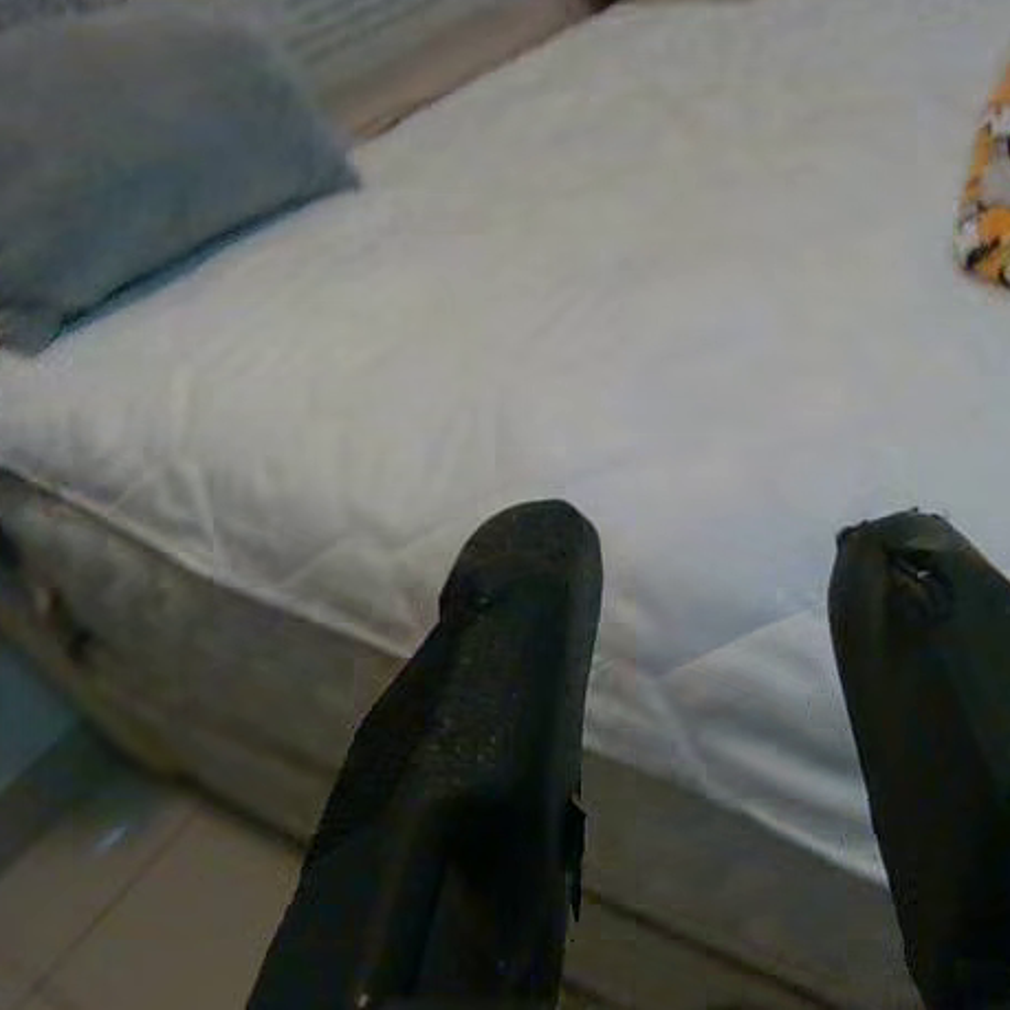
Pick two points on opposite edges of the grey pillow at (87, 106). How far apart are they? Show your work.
Real size: about 25.6 cm
Edges: (44, 24), (167, 260)
Apparent size = sqrt((167 - 44)^2 + (260 - 24)^2) = 266 px
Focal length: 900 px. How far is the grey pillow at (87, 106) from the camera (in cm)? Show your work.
Depth = focal length * real size / apparent size = 900 * 25.6 / 266 = 86.6 cm
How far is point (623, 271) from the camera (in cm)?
67.7
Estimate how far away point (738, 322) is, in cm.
58.5
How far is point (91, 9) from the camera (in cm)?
90.1
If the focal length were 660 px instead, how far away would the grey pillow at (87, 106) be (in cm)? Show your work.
Depth = focal length * real size / apparent size = 660 * 25.6 / 266 = 63.5 cm
